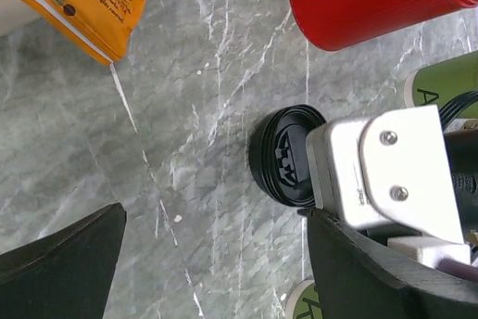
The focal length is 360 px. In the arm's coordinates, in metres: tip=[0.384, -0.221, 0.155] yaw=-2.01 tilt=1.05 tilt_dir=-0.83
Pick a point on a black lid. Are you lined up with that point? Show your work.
Black lid: at (278, 159)
Going straight down, the gripper lands at: (115, 201)
Offset right in the picture: about 0.136 m
Offset up in the picture: about 0.038 m
Picture right, in the arm's axes = (cos(yaw), sin(yaw)) = (cos(-2.01), sin(-2.01)) = (-0.425, -0.905)
Picture up, in the arm's axes = (-sin(yaw), cos(yaw)) = (0.905, -0.425)
Move = offset right * picture right + offset up * picture up = 0.136 * (-0.425, -0.905) + 0.038 * (0.905, -0.425) = (-0.023, -0.139) m
Goal = tip + move = (0.384, -0.221) + (-0.023, -0.139) = (0.361, -0.360) m
Length of the move = sqrt((-0.023)^2 + (-0.139)^2) = 0.141 m
Lined up (within 0.02 m)? 0.141 >= 0.02, so no
